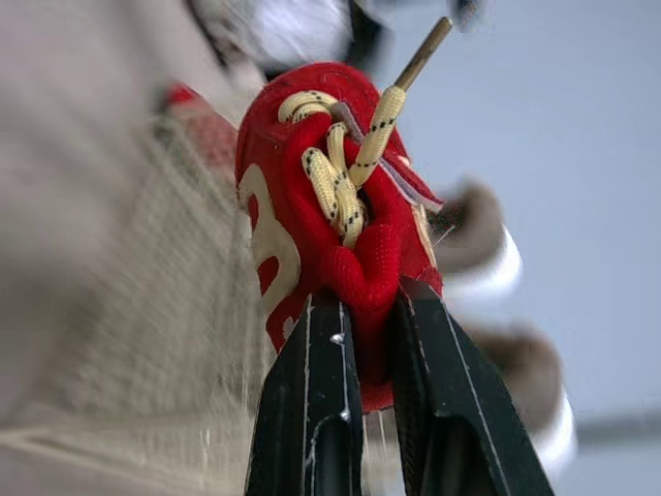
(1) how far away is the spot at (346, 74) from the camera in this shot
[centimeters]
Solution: 15.0 cm
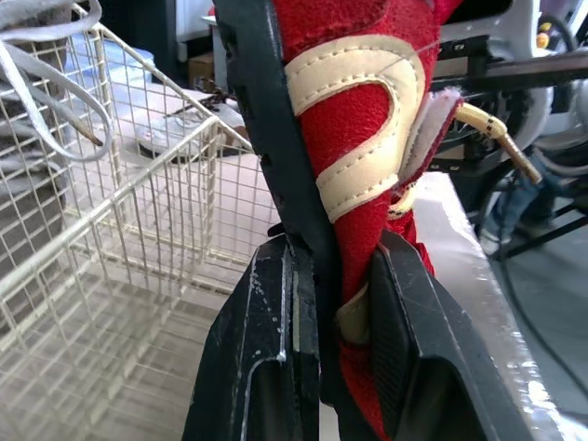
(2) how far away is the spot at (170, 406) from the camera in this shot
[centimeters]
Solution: 21.9 cm
